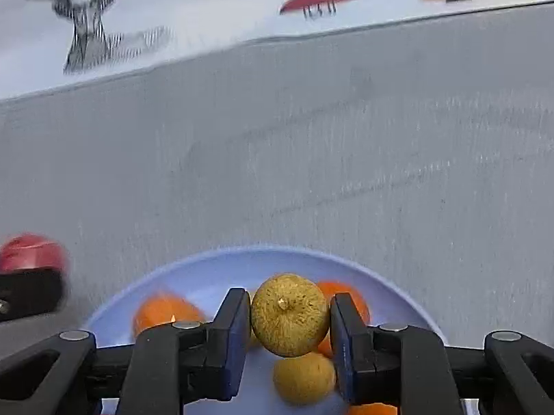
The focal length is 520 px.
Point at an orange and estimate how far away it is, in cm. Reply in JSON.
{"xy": [157, 310], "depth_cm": 23.8}
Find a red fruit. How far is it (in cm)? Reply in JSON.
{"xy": [28, 251], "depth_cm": 18.8}
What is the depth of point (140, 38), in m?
0.521
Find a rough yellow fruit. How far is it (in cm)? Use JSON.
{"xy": [290, 318], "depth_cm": 13.2}
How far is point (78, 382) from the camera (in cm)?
7.8
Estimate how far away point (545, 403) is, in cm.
6.5
